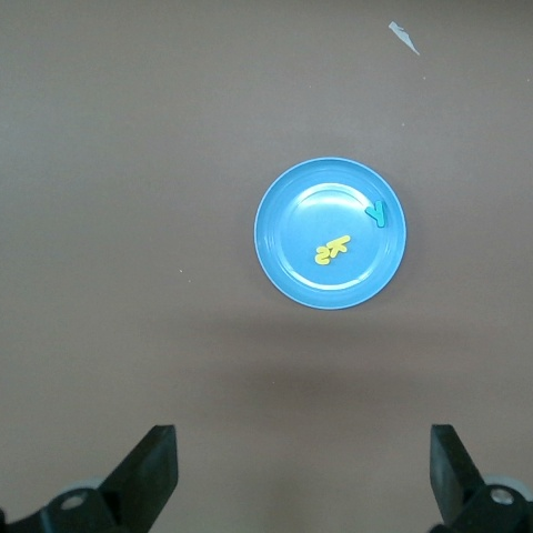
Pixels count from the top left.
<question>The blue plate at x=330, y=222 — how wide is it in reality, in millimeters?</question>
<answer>198</answer>
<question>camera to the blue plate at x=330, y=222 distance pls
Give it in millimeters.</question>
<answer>579</answer>
